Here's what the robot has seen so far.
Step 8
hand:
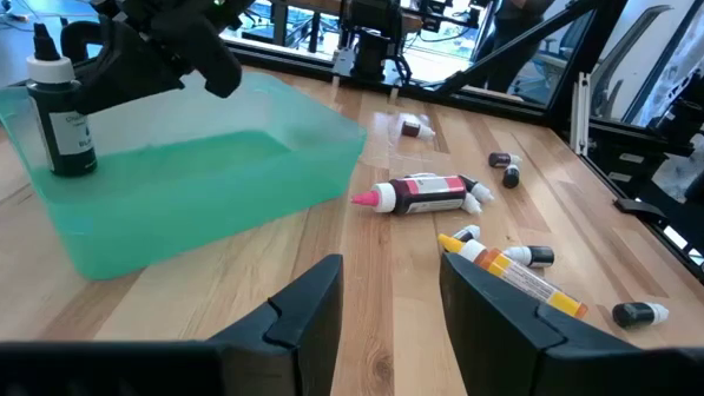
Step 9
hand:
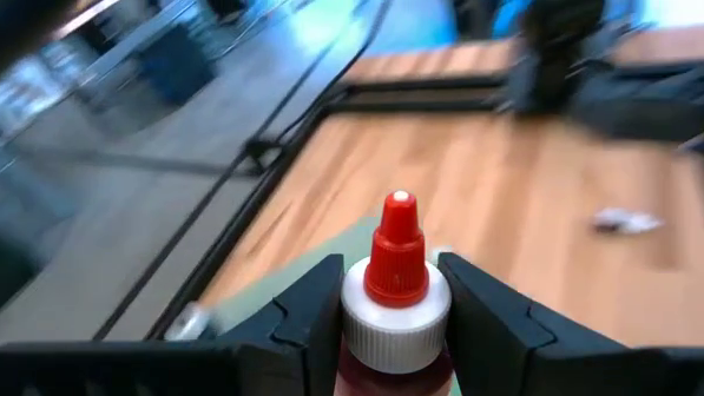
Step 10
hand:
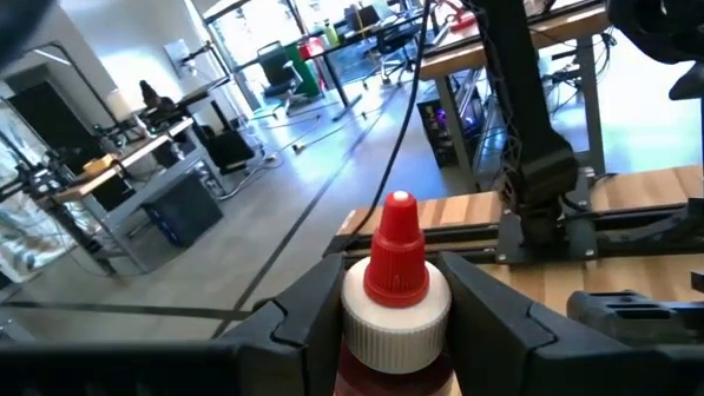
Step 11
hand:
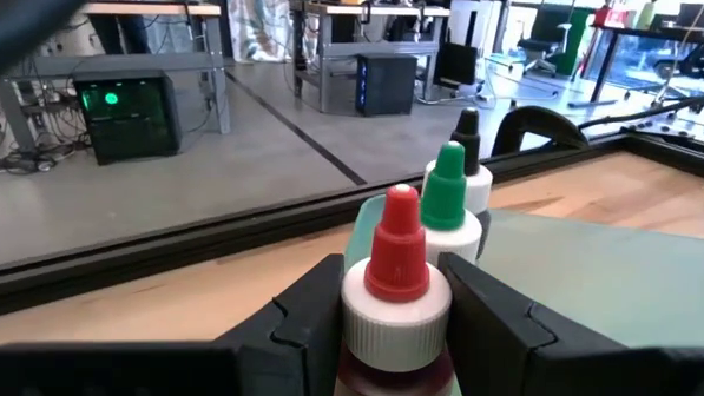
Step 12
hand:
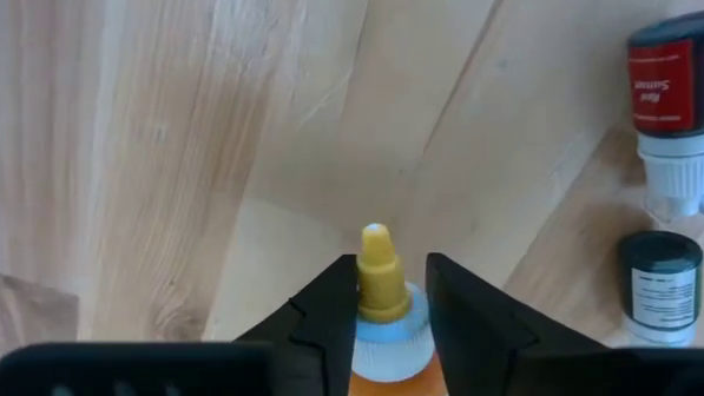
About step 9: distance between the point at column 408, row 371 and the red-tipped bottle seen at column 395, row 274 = 2 centimetres
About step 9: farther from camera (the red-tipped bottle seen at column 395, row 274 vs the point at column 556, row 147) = the point at column 556, row 147
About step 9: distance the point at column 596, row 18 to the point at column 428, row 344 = 45 centimetres
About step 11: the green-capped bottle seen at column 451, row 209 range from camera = 11 centimetres
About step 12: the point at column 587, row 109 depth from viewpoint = 10 centimetres
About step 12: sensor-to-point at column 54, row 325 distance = 14 centimetres
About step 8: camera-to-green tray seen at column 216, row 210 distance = 28 centimetres
